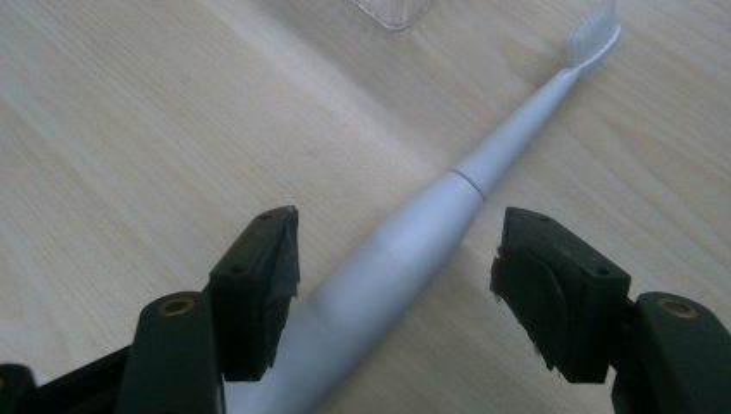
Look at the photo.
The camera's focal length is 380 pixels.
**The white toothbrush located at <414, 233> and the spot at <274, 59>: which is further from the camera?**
The spot at <274, 59> sits farther back.

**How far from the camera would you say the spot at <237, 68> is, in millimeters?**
Its depth is about 149 mm.

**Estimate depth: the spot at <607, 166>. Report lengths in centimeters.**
13.6 cm or so.

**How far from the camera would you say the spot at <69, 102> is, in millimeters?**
Close to 150 mm.

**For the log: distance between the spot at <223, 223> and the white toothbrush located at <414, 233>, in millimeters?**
Best guess: 71 mm.

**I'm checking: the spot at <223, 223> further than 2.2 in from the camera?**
Yes.

